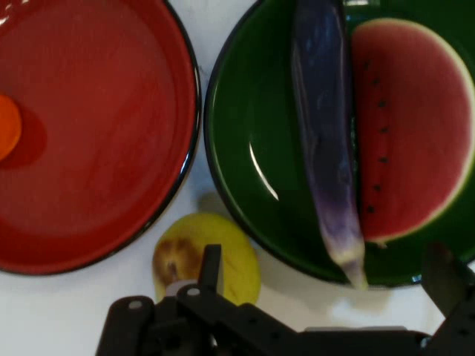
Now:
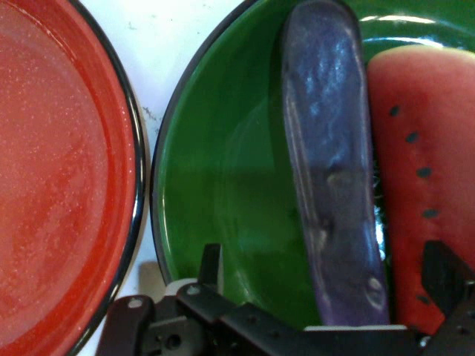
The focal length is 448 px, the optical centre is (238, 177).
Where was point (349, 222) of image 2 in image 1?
[332, 133]
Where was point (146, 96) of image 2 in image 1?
[202, 60]
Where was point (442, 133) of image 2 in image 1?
[394, 76]
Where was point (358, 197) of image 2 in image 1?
[338, 117]
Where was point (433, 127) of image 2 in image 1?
[389, 72]
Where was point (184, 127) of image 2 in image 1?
[226, 77]
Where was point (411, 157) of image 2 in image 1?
[375, 93]
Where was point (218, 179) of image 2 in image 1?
[248, 114]
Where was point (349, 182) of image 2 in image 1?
[333, 108]
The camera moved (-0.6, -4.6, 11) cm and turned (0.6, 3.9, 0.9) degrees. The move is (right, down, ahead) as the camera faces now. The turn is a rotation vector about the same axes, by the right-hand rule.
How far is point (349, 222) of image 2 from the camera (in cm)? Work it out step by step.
In image 1: (332, 133)
Lens distortion: small
Without the rotation = (332, 133) rotated by (-0.6, -3.9, -0.9) degrees = (300, 137)
Parallax in y = 137 - 222 = -85 px
Pixels from centre = 137 - 177 = -40 px
Depth = (focal length · move down - pixels from centre · move ahead) / parallax = (448 · (-4.6) - (-40) · 11) / (-85) = (-2060.8 - (-440)) / (-85) = -1620.8 / (-85) = 19.1 cm
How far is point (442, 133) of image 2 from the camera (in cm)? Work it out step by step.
In image 1: (394, 76)
Lens distortion: small
Without the rotation = (394, 76) rotated by (-0.6, -3.9, -0.9) degrees = (359, 81)
Parallax in x = 359 - 442 = -83 px
Pixels from centre = 359 - 238 = 121 px
Depth = (focal length · move right - pixels from centre · move ahead) / parallax = (448 · (-0.6) - 121 · 11) / (-83) = (-268.8 - 1331) / (-83) = -1599.8 / (-83) = 19.3 cm
